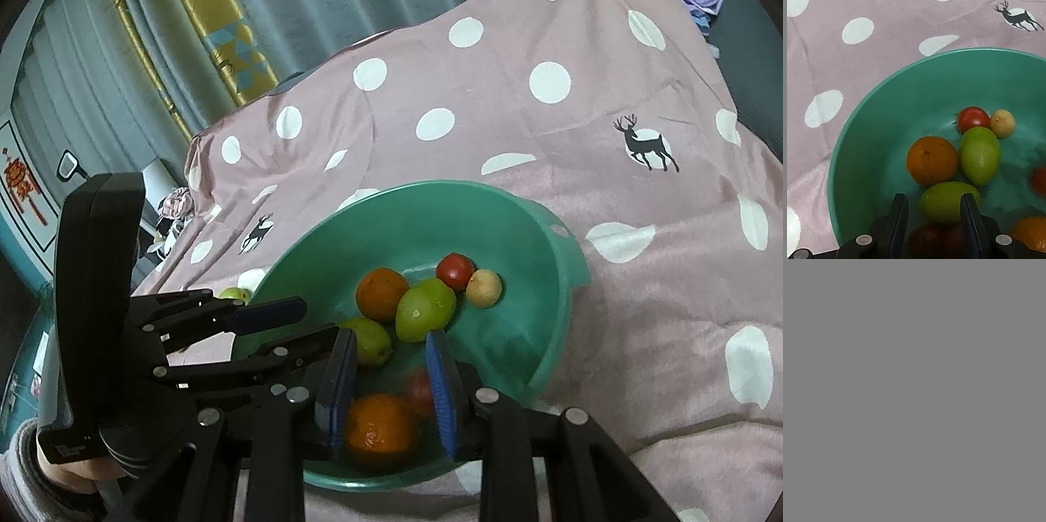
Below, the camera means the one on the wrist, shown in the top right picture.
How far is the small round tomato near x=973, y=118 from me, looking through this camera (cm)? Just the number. 19.9
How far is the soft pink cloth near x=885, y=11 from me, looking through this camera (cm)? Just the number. 37.5
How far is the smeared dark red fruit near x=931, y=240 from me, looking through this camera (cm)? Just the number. 14.1
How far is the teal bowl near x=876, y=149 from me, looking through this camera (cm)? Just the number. 17.1
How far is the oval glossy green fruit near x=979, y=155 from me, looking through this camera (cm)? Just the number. 16.7
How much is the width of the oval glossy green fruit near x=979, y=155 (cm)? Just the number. 3.5
